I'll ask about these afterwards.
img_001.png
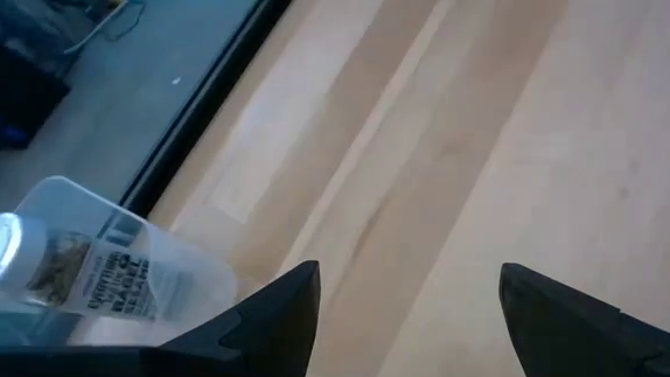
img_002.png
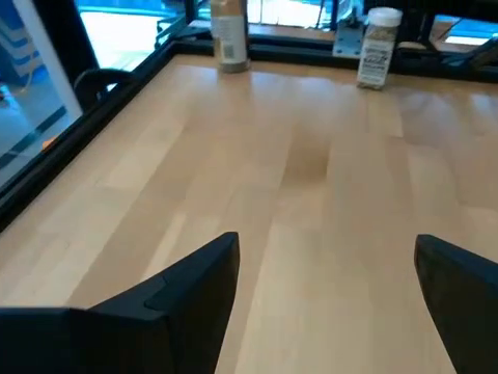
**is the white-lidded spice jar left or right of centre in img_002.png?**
right

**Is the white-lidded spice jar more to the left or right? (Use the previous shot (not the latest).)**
left

